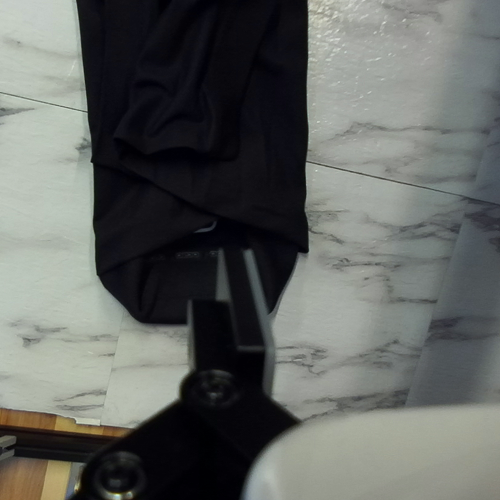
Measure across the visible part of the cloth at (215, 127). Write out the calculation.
Actual span ≈ 18.7 cm
Opposite edges: (90, 127), (307, 127)
Apparent span = 307 - 90 = 217 px
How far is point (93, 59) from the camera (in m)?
0.515
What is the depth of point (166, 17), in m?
0.487
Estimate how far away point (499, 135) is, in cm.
60.4
